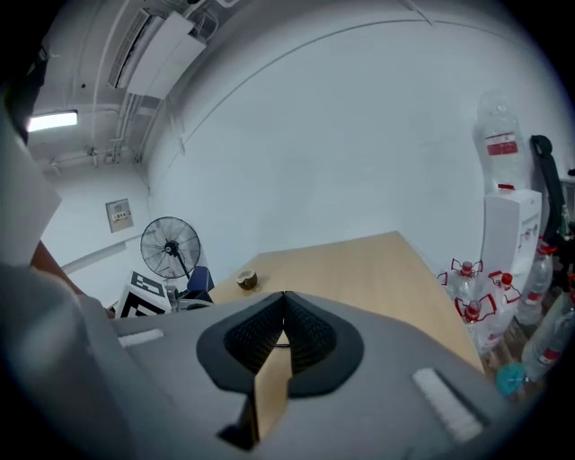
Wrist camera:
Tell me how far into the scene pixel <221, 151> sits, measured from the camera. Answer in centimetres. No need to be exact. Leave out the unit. 101
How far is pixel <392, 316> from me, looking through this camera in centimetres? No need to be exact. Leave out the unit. 24
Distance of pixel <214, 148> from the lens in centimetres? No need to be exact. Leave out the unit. 104
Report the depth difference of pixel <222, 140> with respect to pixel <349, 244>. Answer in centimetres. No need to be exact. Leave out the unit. 27
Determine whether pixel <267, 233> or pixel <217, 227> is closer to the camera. pixel <267, 233>
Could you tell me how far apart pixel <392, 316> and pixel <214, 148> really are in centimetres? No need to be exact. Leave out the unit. 150
